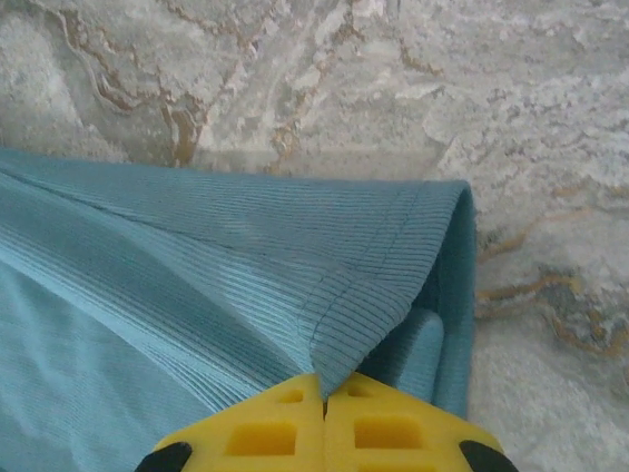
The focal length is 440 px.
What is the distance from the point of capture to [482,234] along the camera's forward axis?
0.446 feet

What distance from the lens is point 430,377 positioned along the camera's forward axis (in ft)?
0.404

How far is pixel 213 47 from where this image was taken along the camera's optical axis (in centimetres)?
18.5

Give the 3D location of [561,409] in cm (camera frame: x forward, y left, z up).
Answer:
(12.4, -7.1, -5.0)

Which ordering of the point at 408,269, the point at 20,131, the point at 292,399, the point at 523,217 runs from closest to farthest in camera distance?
the point at 292,399, the point at 408,269, the point at 523,217, the point at 20,131

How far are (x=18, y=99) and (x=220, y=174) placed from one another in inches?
5.86

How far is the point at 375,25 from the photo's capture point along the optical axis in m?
0.156

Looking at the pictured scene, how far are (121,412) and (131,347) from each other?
0.089 ft

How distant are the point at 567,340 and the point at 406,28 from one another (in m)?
0.114

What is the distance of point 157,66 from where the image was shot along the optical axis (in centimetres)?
19.7

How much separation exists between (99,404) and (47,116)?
14.8 cm

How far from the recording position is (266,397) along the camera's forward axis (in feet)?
0.261

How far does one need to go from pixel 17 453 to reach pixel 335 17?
0.236 metres

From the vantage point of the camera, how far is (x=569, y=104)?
129mm

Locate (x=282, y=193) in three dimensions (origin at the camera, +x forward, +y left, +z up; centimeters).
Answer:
(15.4, 1.1, 1.5)

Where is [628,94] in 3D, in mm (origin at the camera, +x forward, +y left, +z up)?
(123, -91, 41)

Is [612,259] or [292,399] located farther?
[612,259]

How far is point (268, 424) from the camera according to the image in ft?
0.235

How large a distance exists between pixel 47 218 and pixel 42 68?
0.366ft

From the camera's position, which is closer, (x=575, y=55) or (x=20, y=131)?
(x=575, y=55)

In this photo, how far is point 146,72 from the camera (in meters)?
0.199

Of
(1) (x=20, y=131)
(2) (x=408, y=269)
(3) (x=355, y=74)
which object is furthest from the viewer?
(1) (x=20, y=131)

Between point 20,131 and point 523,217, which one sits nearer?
point 523,217
